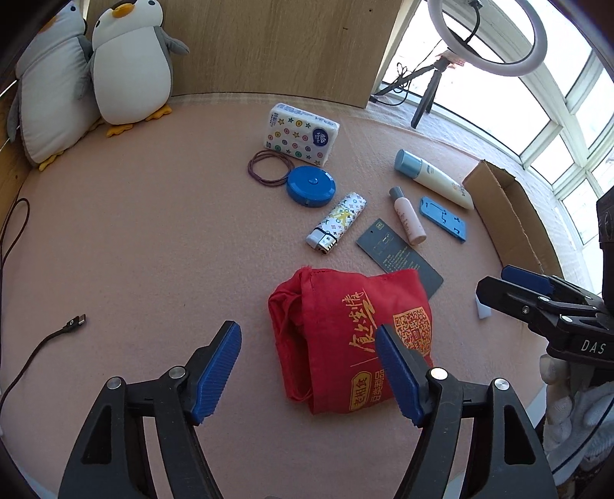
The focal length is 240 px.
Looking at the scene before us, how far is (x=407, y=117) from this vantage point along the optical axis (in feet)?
1.388

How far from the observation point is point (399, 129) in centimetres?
36.8

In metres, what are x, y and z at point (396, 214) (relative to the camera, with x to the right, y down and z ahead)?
(0.100, -0.054, 0.253)

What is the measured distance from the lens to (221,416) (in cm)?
12.9

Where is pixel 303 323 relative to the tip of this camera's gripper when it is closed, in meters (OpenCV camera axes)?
(-0.003, 0.003, 0.010)

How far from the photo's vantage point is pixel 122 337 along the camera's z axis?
0.131 metres

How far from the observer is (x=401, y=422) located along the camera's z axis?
0.498 ft

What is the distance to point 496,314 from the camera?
0.229m

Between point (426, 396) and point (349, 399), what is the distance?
80 millimetres

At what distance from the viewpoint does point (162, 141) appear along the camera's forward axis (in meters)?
0.226

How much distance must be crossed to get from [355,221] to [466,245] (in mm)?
170

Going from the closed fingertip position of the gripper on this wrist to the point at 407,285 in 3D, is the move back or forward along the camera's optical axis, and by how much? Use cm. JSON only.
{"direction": "forward", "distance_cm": 3.6}

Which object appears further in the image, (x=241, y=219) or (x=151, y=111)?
(x=151, y=111)

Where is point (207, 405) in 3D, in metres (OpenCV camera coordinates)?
(-0.035, 0.050, 0.066)

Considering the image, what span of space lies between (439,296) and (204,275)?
0.222m

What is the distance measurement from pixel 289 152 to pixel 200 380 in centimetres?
24.3

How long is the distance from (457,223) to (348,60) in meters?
0.324

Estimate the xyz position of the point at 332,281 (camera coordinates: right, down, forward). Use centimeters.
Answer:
(1.5, 1.2, 14.8)

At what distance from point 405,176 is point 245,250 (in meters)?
0.240

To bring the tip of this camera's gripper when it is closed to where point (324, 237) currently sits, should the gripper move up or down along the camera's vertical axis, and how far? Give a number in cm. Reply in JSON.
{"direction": "up", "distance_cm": 5.6}

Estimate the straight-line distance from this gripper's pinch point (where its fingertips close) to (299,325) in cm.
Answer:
1.6

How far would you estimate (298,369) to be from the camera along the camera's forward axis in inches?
5.52

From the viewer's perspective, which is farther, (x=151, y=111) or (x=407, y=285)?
(x=151, y=111)

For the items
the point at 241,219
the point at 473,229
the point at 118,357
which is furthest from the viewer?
the point at 473,229

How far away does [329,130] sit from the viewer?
0.699 feet

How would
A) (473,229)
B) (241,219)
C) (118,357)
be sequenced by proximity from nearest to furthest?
(118,357)
(241,219)
(473,229)

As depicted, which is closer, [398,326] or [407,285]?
[398,326]
